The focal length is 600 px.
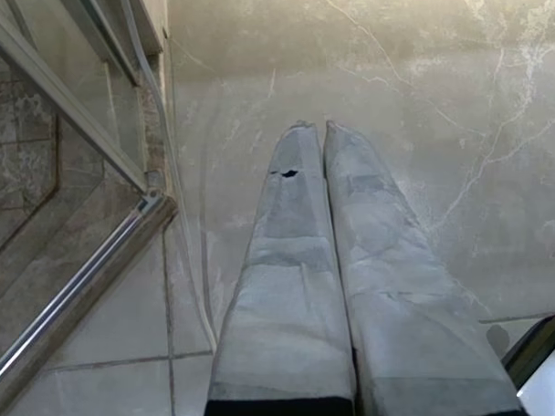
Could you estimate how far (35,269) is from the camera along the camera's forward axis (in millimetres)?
613

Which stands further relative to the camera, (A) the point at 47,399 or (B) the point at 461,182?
(B) the point at 461,182

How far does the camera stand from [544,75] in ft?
2.373

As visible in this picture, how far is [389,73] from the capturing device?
72.2 centimetres

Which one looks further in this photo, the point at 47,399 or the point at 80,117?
the point at 47,399

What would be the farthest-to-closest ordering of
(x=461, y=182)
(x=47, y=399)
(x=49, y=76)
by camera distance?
(x=461, y=182) > (x=47, y=399) > (x=49, y=76)

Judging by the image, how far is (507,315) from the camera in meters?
0.664

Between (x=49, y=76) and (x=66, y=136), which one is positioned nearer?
(x=49, y=76)

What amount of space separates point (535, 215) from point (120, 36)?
0.496 m

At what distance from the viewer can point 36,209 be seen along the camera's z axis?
64.1cm

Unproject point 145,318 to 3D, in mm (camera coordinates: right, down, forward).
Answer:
(-142, 118, 638)

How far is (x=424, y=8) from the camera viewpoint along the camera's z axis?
741 mm

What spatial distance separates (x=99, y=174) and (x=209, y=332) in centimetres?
20.9

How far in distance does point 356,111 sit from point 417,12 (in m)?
0.160

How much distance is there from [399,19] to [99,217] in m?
0.435

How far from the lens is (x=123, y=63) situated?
0.610 meters

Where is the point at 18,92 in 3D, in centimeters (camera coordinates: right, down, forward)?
(-27.9, -12.3, 62.5)

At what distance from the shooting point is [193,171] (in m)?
0.692

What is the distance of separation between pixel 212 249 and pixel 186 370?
5.20 inches

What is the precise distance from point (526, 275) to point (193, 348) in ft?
1.226

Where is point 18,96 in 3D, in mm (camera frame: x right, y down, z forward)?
(-285, -122, 638)

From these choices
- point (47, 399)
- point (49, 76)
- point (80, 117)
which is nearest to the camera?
point (49, 76)

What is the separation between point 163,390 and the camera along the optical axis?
620 mm
